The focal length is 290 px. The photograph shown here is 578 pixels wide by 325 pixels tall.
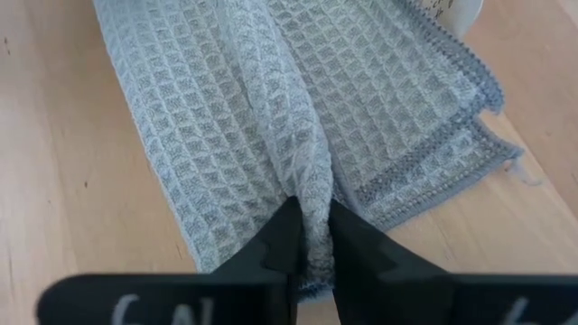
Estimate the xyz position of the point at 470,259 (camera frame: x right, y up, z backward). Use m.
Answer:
(0.066, -0.036, -0.107)

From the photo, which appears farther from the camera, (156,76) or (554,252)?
(156,76)

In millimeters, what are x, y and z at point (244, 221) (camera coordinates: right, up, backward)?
(-17, -22, -110)

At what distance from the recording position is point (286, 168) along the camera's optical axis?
0.11 meters

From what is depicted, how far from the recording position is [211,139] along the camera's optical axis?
120 mm

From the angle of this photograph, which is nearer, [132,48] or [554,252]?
[554,252]

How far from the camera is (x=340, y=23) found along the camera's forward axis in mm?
133

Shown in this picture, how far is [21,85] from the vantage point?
14.2 centimetres

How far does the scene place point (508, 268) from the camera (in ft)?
0.34

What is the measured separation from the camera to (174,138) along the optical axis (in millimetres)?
119

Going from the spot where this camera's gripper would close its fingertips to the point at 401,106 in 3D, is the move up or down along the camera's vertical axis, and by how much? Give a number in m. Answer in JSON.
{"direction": "up", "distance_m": 0.041}

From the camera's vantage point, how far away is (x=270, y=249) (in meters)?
0.07

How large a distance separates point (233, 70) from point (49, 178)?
9.5 centimetres

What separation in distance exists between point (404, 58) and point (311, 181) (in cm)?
6.9

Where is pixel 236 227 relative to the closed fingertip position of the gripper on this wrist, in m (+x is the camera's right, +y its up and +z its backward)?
(-0.030, -0.006, 0.000)

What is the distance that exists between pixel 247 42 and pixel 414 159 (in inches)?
3.19

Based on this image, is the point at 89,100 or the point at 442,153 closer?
the point at 442,153

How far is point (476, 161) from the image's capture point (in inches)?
4.42

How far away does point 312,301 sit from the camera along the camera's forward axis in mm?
108

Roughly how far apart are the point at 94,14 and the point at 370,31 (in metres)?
0.14

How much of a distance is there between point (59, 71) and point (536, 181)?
213mm

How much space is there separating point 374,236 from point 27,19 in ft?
0.64

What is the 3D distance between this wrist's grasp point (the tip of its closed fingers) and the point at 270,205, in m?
0.02

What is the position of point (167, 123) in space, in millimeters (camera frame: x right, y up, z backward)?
(-50, 16, -121)

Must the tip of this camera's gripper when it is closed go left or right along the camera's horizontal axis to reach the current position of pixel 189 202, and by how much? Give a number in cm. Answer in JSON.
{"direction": "left", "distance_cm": 4.9}
